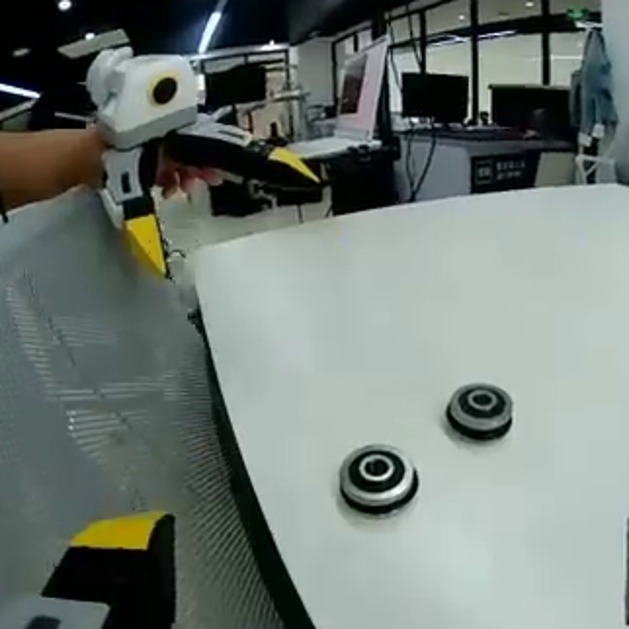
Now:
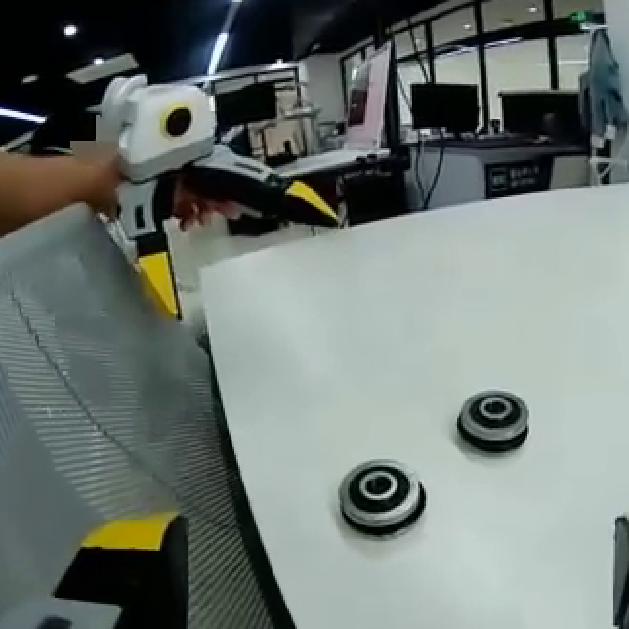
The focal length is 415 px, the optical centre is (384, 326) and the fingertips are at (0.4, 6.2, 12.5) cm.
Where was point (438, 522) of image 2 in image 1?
[430, 505]
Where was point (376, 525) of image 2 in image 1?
[373, 504]
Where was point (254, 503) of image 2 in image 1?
[254, 480]
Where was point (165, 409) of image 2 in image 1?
[166, 392]
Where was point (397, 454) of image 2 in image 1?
[392, 439]
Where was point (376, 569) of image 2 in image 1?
[374, 547]
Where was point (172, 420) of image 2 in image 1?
[173, 403]
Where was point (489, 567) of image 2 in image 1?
[477, 546]
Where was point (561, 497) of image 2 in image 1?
[543, 484]
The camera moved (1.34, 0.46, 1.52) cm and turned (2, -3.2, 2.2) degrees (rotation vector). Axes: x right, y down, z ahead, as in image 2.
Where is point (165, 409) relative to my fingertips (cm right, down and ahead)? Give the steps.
Same point in image 1: (166, 392)
Lens distortion: significant, but it mostly cancels in the depth
Corrected for the turn = (166, 392) rotated by (-2, 3.2, -2.2) degrees = (196, 413)
Disparity in x = 196 - 165 = 31 px
Pixels from centre = 196 - 384 = -188 px
Depth = (focal length × move right - pixels from centre × move ahead) / disparity = (415 × 1.34 - (-188) × 1.52) / 31 = (556.1 - (-285.76)) / 31 = 841.86 / 31 = 27.2 cm
Right of the camera ≈ -16.3 cm
Down from the camera ≈ 6.1 cm
Offset = (right, down, depth) - fingertips = (-16.3, 6.1, 27.2) - (0.4, 6.2, 12.5) = (-16.7, -0.1, 14.7) cm
Would closing now pinch that exact spot? no
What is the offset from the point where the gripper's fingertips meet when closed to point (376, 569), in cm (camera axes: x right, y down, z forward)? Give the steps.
Same point in image 1: (374, 547)
Lens distortion: significant, but it mostly cancels in the depth
Corrected for the turn = (374, 547) rotated by (-2, 3.2, -2.2) degrees = (406, 566)
Disparity in x = 406 - 376 = 30 px
Pixels from centre = 406 - 384 = 22 px
Depth = (focal length × move right - pixels from centre × move ahead) / disparity = (415 × 1.34 - 22 × 1.52) / 30 = (556.1 - 33.44) / 30 = 522.66 / 30 = 17.4 cm
Right of the camera ≈ -0.4 cm
Down from the camera ≈ 11.6 cm
Offset = (right, down, depth) - fingertips = (-0.4, 11.6, 17.4) - (0.4, 6.2, 12.5) = (-0.8, 5.4, 4.9) cm
Would closing now pinch that exact spot? no
